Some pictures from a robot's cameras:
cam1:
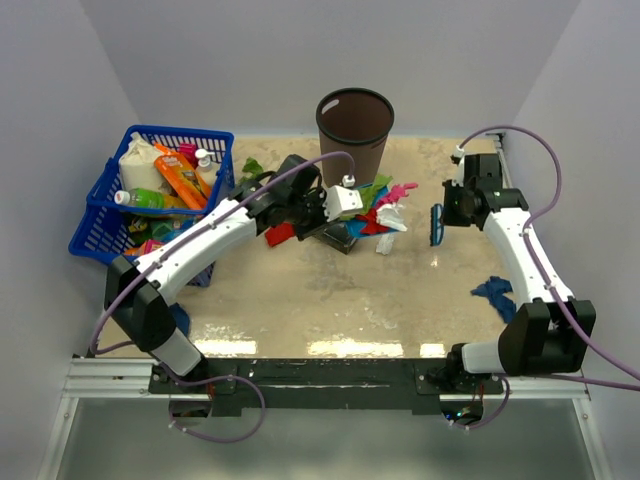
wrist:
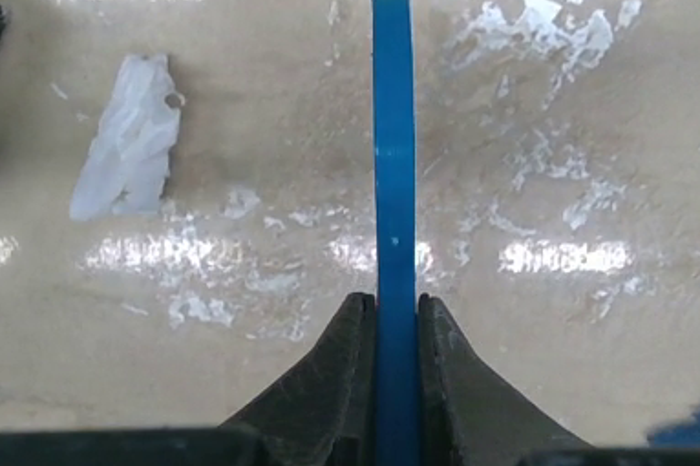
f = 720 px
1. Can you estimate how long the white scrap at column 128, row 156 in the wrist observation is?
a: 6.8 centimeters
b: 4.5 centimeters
a
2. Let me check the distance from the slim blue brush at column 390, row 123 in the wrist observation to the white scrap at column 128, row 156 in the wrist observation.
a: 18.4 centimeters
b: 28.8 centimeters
a
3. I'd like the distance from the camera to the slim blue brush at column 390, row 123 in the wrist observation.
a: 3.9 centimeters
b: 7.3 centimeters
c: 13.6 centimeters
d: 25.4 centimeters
c
